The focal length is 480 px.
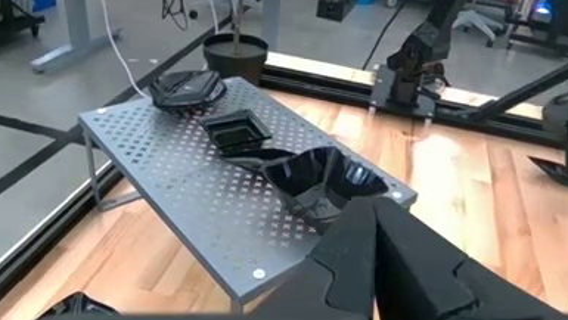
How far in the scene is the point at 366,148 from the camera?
0.798 m

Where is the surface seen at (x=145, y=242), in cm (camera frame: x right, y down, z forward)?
(-16.1, 9.7, 58.4)

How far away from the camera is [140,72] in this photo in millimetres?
2862

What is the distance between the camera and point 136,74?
9.305 ft

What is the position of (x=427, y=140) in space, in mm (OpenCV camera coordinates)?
(256, -34, 831)

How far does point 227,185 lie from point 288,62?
23.73 inches

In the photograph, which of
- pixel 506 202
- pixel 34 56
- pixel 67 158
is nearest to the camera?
pixel 506 202

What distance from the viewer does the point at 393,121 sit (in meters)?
0.876

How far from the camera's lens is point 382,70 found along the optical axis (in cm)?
94.7

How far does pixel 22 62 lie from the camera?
2850 millimetres

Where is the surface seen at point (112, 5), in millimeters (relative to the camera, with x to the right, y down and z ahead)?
(-1291, -1182, 3719)

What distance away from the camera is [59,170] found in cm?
208.5

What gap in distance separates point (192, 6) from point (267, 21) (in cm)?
99.5

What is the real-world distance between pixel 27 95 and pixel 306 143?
2.447 m

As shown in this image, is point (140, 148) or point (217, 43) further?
point (217, 43)

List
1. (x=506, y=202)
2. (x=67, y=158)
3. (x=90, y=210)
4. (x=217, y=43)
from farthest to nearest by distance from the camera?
1. (x=67, y=158)
2. (x=217, y=43)
3. (x=506, y=202)
4. (x=90, y=210)

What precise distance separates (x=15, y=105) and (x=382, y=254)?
2749 mm

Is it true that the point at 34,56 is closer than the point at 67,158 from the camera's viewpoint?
No

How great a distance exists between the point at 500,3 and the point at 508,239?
374.7 centimetres

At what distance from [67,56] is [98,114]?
2.602 meters

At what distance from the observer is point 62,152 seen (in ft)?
7.168

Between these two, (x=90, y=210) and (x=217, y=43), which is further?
(x=217, y=43)

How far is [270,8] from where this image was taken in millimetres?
2840
